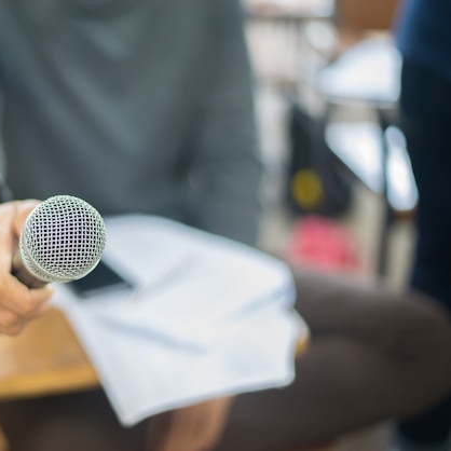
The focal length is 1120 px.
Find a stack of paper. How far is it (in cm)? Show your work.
Pixel: (186, 318)
Opposite edges: (54, 301), (302, 323)
Size in pixels = sqrt((302 - 54)^2 + (323 - 301)^2) = 249 px
Real size ≈ 23.8 cm
Distance = focal length * real size / size in pixels = 1120 * 23.8 / 249 = 107.1 cm
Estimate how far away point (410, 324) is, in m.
1.21
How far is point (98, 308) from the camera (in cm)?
109.4
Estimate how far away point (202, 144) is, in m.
1.34
